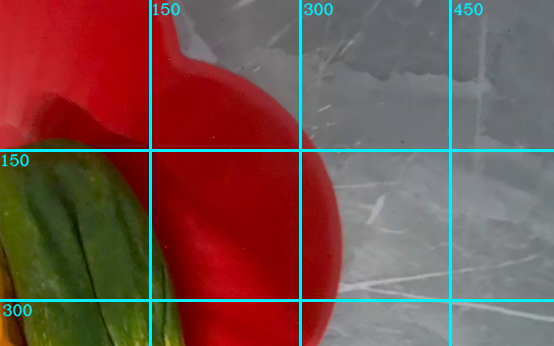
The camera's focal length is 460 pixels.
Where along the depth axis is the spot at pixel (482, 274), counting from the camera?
21.0 cm
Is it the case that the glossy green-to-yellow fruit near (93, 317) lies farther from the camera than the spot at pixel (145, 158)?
nope
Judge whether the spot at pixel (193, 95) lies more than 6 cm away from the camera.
yep
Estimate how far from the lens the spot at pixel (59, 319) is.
10.9 cm
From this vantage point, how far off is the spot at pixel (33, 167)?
11.6 cm
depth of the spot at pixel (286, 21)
17.4 cm
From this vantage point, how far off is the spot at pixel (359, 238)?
19.3 cm
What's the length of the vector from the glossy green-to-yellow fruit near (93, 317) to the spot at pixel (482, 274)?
15.5 cm
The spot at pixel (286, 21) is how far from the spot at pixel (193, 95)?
6.7 cm
